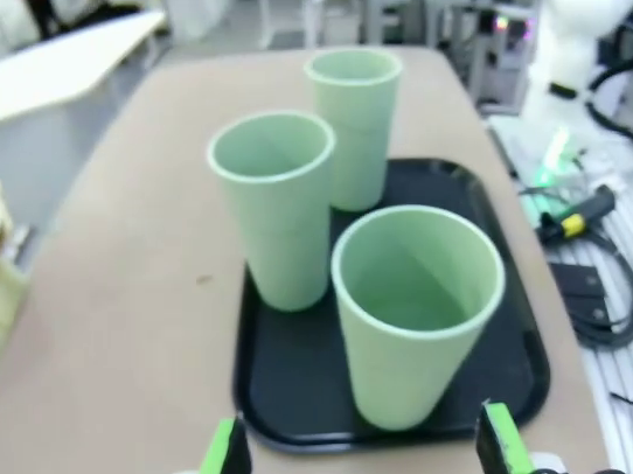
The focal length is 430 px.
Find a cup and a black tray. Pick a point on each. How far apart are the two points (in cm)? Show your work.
Cup: at (268, 158), depth ≈ 33.5 cm
Black tray: at (291, 384), depth ≈ 34.6 cm
Difference in the image plane ≈ 18.6 cm
Depth difference = 34.6 - 33.5 = 1.1 cm
Straight-line distance = √(difference in the image plane² + depth difference²) = √(18.6² + 1.1²) = 18.6 cm
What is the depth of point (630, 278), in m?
0.57
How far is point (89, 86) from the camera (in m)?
0.82
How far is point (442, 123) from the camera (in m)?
0.58
